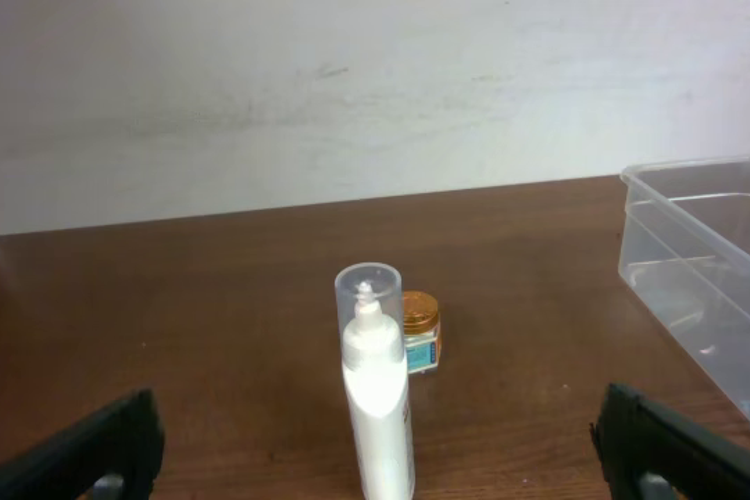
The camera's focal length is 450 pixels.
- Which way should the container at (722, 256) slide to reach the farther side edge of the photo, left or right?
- left
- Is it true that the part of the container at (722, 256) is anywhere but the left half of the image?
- yes
